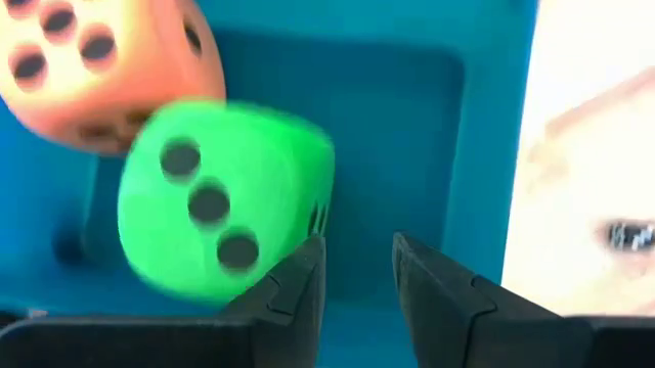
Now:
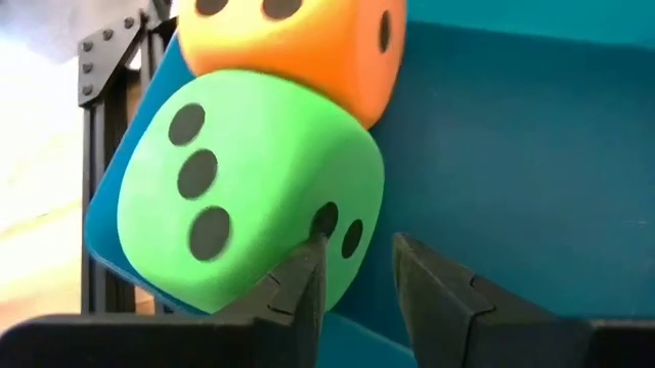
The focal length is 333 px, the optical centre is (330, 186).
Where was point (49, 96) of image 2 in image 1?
out of view
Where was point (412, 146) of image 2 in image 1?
hidden
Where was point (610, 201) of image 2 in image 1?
[376, 159]
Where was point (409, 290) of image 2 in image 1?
on the gripper
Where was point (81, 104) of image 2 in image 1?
out of view
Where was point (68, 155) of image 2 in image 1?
out of view
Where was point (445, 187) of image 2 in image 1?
hidden
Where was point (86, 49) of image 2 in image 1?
out of view
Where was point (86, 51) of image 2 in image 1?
out of view
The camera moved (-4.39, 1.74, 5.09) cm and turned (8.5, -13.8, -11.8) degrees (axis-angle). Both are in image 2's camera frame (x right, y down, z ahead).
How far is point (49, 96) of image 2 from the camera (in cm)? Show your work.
In image 1: out of view, so can't triangulate
Estimated depth ≈ 29.3 cm
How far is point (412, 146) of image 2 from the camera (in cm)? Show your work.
In image 1: hidden, so can't triangulate
Estimated depth ≈ 17.3 cm
